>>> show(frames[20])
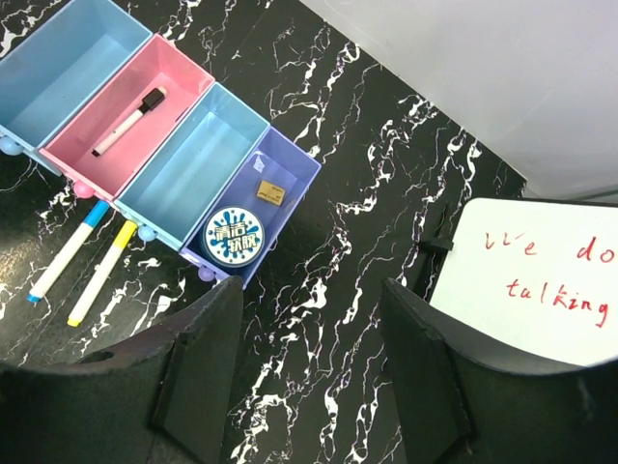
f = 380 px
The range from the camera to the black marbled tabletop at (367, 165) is 0.54 meters.
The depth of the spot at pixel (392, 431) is 0.51 meters.
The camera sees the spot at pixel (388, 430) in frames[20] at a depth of 0.51 meters.
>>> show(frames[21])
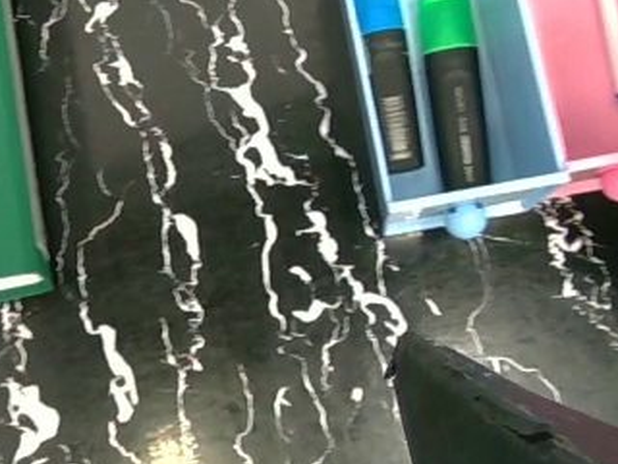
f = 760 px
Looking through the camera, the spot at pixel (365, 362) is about 0.40 meters away.
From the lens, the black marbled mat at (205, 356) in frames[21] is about 0.40 meters away.
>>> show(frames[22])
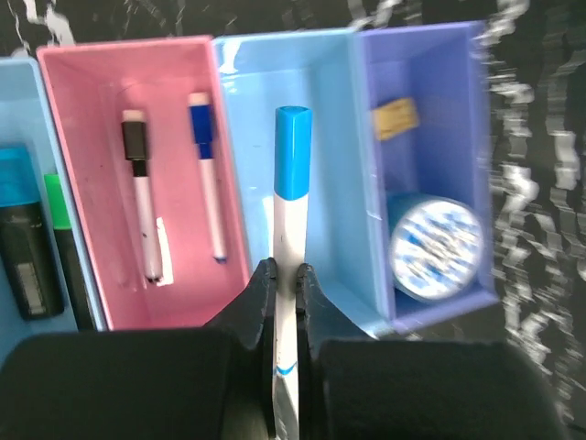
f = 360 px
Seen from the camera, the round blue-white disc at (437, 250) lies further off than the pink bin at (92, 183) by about 0.03 meters.
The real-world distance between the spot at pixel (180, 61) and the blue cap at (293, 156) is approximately 0.11 meters.
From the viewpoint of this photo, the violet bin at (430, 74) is 0.24 meters away.
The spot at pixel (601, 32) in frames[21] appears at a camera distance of 0.42 meters.
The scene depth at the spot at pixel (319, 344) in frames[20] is 0.49 meters.
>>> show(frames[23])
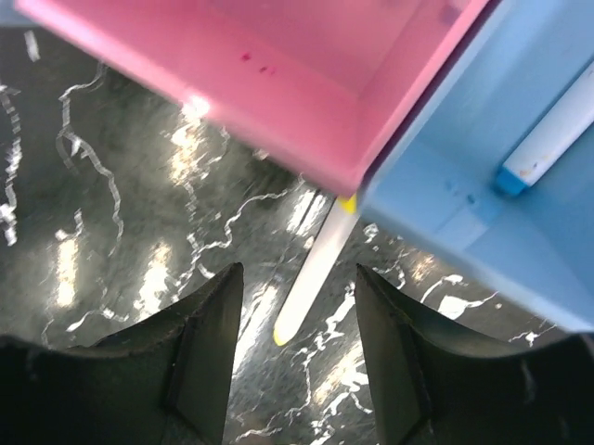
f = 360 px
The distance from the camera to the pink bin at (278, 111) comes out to 0.08 meters.
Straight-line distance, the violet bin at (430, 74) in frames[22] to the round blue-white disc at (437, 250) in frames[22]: 0.12 meters.
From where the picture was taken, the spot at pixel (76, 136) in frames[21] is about 0.41 meters away.
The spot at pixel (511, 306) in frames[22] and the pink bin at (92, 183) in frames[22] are 0.35 meters apart.
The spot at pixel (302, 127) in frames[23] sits 0.08 meters from the camera.
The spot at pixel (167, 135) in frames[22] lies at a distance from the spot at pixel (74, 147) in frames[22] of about 0.07 meters.
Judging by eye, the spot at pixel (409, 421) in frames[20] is 0.10 meters from the camera.
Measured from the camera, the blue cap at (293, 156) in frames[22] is 0.12 meters away.
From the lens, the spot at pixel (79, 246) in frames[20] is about 0.40 meters away.
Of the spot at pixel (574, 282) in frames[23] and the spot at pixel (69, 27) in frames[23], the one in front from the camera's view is the spot at pixel (69, 27) in frames[23].
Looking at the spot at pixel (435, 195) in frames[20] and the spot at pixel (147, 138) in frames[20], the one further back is the spot at pixel (435, 195) in frames[20].
